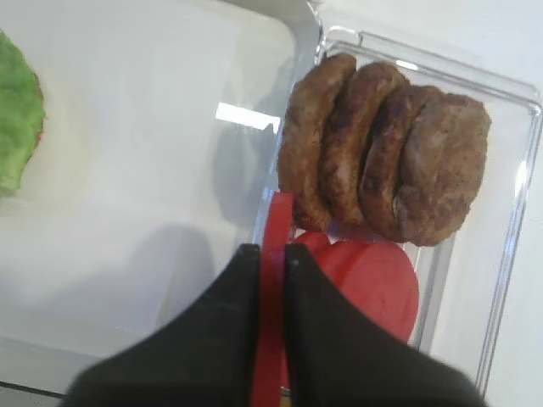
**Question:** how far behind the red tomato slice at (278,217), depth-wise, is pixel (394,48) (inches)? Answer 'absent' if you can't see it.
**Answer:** 5.8 in

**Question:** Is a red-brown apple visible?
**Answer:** no

